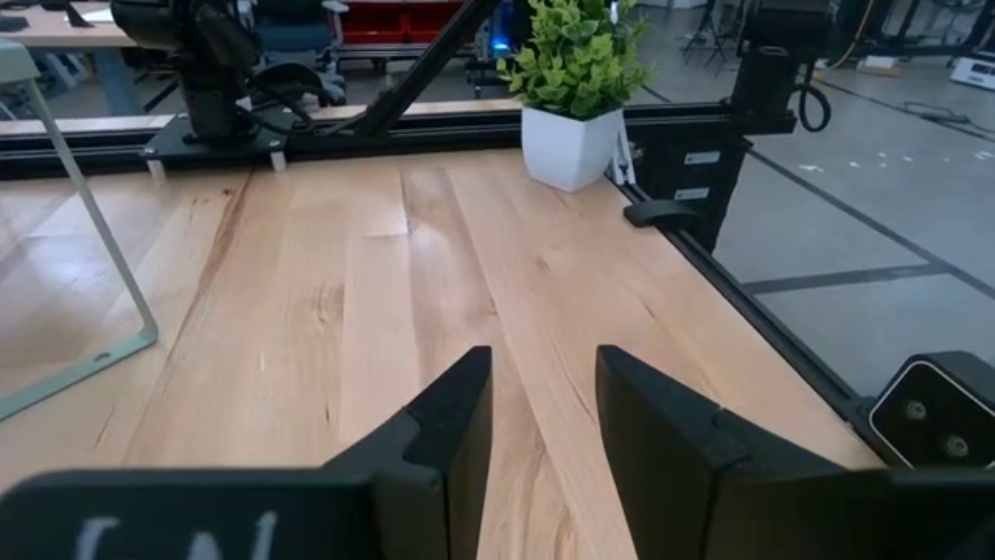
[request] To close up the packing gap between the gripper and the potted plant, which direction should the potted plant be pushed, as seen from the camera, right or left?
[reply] Left
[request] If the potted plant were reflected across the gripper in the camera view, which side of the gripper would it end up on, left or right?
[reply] Left
